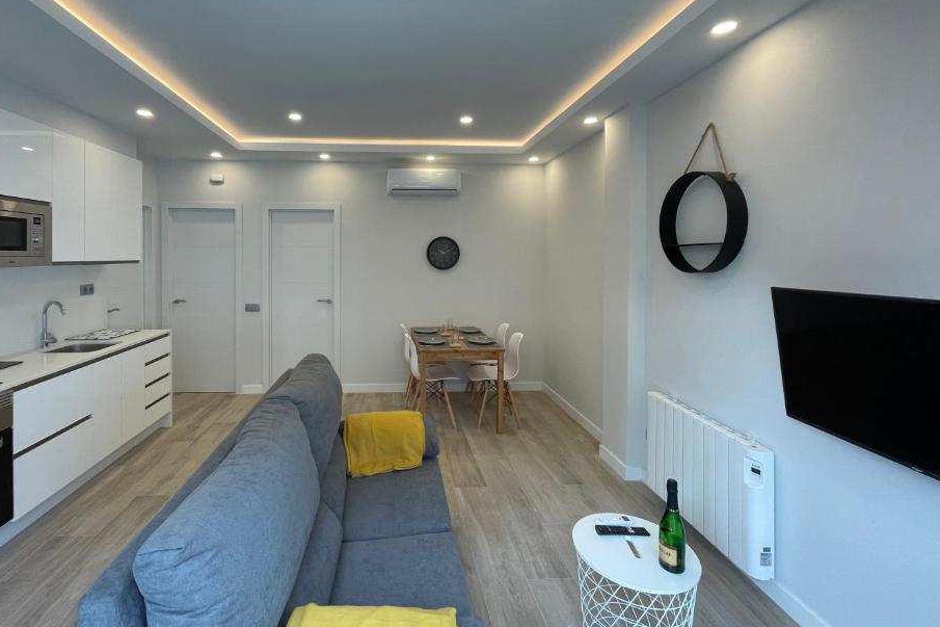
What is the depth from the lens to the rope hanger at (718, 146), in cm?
225.6
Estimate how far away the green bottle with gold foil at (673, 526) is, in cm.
148.6
